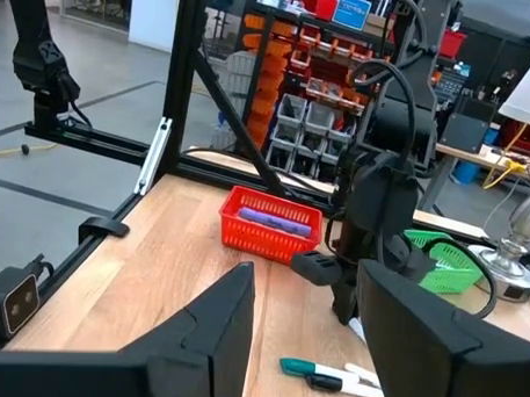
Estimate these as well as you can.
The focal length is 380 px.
Input: How far to go forward till I'm level with the marker at (299,367)? In centimetres, please.
Output: 21.1 cm
Input: According to the camera on the gripper, do we move up or down to point at the marker at (299,367)?
Output: Down
